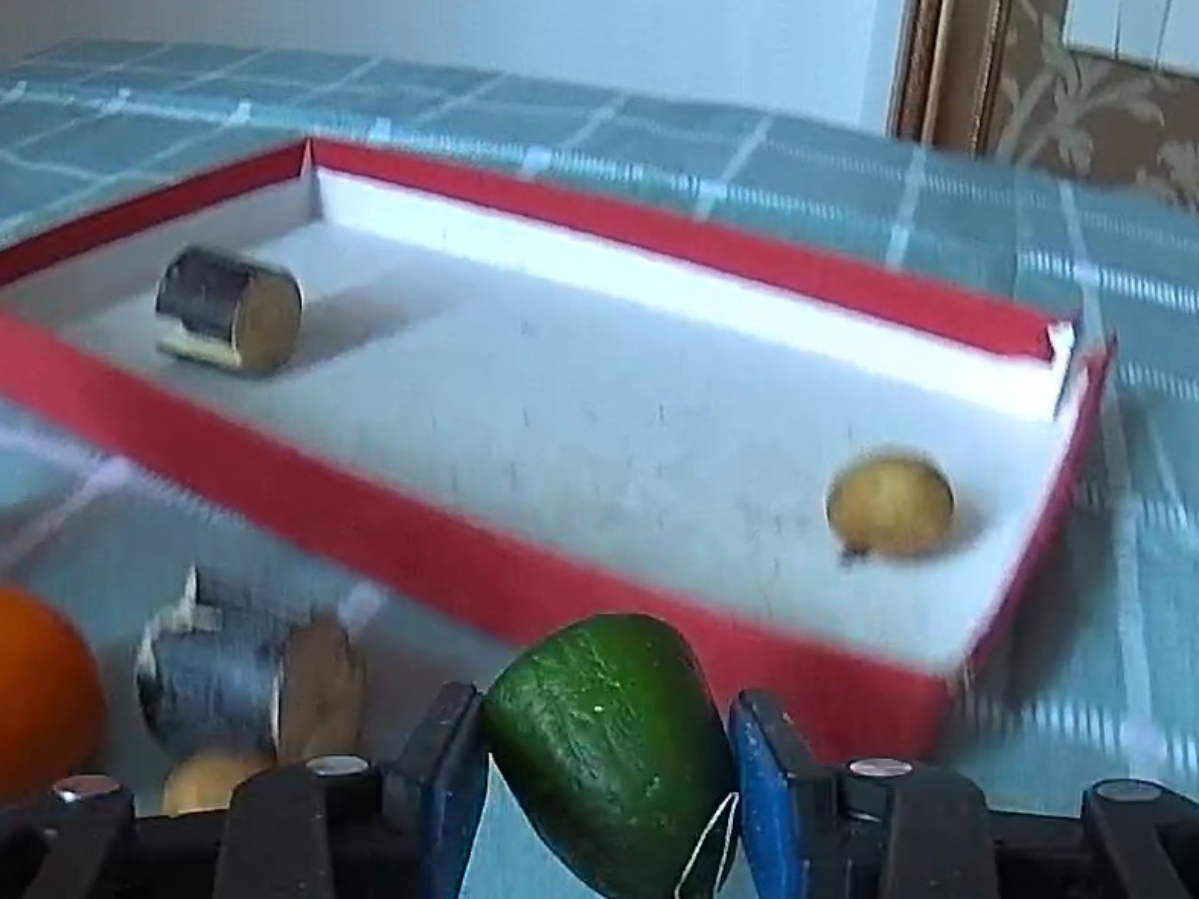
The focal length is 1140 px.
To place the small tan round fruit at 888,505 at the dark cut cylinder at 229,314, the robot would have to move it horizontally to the left in the image.
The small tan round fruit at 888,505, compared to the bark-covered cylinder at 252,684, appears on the right side in the image.
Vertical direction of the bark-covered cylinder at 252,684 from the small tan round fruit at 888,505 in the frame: down
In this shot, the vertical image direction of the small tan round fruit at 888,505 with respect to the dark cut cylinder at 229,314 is down.
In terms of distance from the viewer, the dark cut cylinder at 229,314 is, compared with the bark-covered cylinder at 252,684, farther.
